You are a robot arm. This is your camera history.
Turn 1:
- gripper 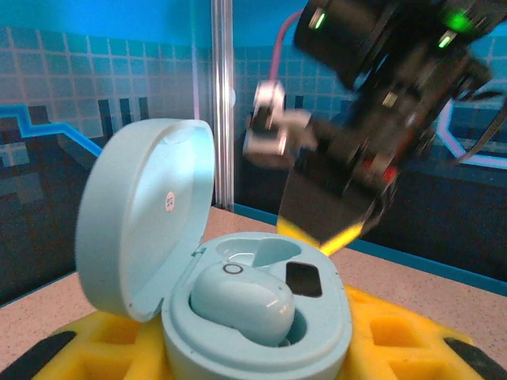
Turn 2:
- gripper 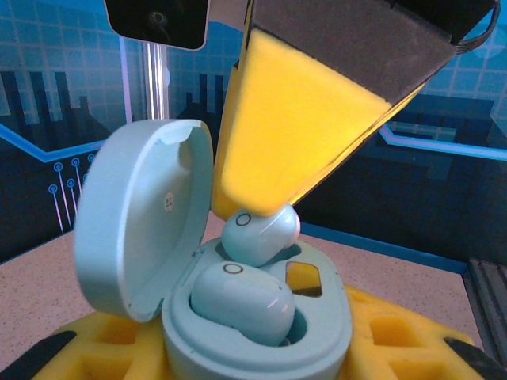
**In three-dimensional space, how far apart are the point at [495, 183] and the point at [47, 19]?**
32.1 inches

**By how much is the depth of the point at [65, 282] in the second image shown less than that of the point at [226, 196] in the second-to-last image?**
15.8 inches

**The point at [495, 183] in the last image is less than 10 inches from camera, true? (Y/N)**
N

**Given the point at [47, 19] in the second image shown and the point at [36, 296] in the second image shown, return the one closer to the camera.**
the point at [36, 296] in the second image shown

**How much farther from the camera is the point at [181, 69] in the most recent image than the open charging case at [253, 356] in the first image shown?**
26.0 inches

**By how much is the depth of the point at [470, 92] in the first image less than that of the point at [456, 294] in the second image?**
10.5 inches

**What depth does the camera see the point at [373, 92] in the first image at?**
8.7 inches

